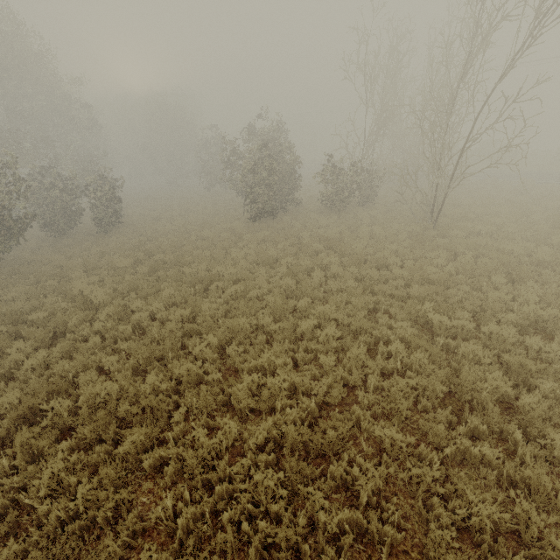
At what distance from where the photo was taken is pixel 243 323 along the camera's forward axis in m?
8.15

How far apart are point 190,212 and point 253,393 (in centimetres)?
2246

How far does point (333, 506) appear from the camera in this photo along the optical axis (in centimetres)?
388

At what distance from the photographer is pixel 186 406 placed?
597 centimetres

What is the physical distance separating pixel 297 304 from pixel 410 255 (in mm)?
5669

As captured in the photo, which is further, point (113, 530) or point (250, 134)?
point (250, 134)

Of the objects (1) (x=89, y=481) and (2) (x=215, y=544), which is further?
(1) (x=89, y=481)

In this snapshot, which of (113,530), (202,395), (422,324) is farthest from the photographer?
(422,324)

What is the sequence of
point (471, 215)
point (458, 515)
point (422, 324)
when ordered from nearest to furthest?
point (458, 515) < point (422, 324) < point (471, 215)

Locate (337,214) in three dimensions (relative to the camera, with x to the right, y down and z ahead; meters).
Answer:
(3.93, -4.47, 19.20)

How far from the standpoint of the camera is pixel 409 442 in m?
4.42

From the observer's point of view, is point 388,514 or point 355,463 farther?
point 355,463

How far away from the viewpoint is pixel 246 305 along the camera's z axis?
28.0ft

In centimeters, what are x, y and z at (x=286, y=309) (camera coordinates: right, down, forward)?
(21, 93, 892)

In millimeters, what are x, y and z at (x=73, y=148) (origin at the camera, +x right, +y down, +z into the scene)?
(-18673, -11883, 25266)

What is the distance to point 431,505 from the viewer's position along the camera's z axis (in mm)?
3904

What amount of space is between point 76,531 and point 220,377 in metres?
3.13

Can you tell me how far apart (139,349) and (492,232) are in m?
15.7

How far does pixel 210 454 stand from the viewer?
4.79m

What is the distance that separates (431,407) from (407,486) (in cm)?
176

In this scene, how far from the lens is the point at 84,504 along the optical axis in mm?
4199

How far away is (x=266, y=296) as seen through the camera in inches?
395

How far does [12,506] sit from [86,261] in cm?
1171
